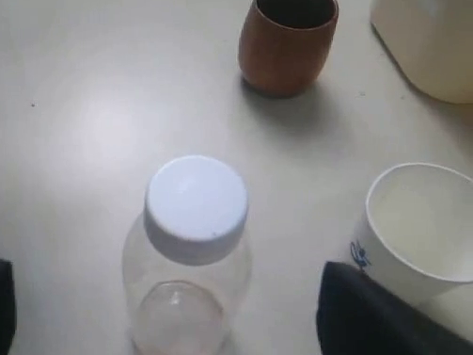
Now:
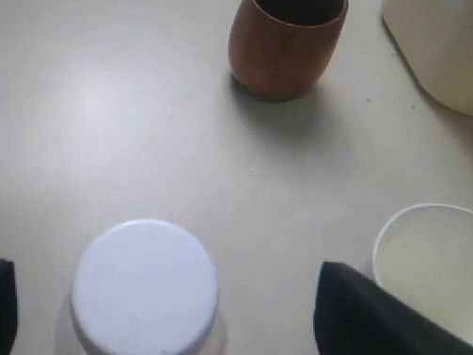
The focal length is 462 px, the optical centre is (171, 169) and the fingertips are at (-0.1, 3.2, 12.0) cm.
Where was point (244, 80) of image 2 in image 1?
[253, 80]
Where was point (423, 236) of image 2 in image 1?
[411, 193]
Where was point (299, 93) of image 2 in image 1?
[301, 89]
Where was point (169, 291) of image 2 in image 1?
[213, 202]
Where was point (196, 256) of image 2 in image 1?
[231, 180]
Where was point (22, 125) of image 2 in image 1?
[63, 127]
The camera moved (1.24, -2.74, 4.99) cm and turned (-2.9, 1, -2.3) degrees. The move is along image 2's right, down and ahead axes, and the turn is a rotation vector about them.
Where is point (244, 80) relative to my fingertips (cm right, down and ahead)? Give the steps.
Same point in image 1: (253, 80)
Lens distortion: small
Corrected for the turn = (253, 80) rotated by (2.9, -1, 2.3) degrees = (250, 59)
Shift in y = 59 - 80 = -21 px
Pixels from centre = 59 - 169 = -110 px
Depth = (focal length · move down - pixels from centre · move ahead) / shift = (462 · (-2.74) - (-110) · 4.99) / (-21) = (-1265.88 - (-548.9)) / (-21) = -716.98 / (-21) = 34.1 cm
Right of the camera = (x - centre x) · depth / focal length = (244 - 171) · 34.1 / 462 = 5.4 cm
Down from the camera = (y - centre y) · depth / focal length = (80 - 169) · 34.1 / 462 = -6.6 cm
Offset = (right, down, depth) - fingertips = (5.4, -6.6, 34.1) - (-0.1, 3.2, 12.0) = (5.5, -9.8, 22.1) cm
If I closed now, would that point be between the fingertips? no
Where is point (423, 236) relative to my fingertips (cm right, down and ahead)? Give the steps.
Same point in image 1: (411, 193)
Lens distortion: small
Corrected for the turn = (411, 193) rotated by (2.9, -1, 2.3) degrees = (400, 179)
Shift in y = 179 - 236 = -57 px
Pixels from centre = 179 - 169 = 10 px
Depth = (focal length · move down - pixels from centre · move ahead) / shift = (462 · (-2.74) - 10 · 4.99) / (-57) = (-1265.88 - 49.9) / (-57) = -1315.78 / (-57) = 23.1 cm
Right of the camera ≈ 12.4 cm
Down from the camera ≈ 3.3 cm
Offset = (right, down, depth) - fingertips = (12.4, 3.3, 23.1) - (-0.1, 3.2, 12.0) = (12.5, 0.1, 11.1) cm
If I closed now, would that point be between the fingertips? no
